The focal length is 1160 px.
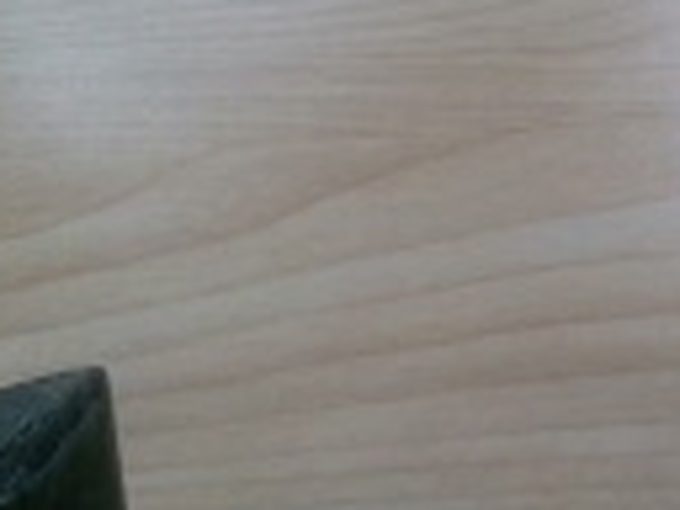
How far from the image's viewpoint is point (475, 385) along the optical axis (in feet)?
0.52

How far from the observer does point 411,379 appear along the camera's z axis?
0.16 meters

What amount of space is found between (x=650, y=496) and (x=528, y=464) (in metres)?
0.02

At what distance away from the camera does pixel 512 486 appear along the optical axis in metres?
0.14

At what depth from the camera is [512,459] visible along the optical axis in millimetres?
147

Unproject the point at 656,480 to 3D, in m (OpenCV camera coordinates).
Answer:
(0.039, 0.028, 0.139)

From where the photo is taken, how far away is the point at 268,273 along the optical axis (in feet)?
0.61

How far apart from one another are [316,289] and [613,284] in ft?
0.15

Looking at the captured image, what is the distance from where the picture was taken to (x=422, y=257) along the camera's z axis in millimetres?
179

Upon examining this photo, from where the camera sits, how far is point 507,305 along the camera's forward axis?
167mm

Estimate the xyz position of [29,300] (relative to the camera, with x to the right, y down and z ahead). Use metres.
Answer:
(-0.047, 0.008, 0.197)

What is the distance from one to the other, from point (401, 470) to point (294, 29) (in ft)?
0.36

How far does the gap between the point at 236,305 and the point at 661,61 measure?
0.272 feet

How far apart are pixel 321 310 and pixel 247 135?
0.05m

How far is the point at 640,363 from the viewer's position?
152mm

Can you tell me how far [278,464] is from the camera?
6.24 inches

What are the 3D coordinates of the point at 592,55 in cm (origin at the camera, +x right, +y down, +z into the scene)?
(4.5, -3.5, 20.3)

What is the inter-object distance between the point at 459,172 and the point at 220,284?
4.2 cm
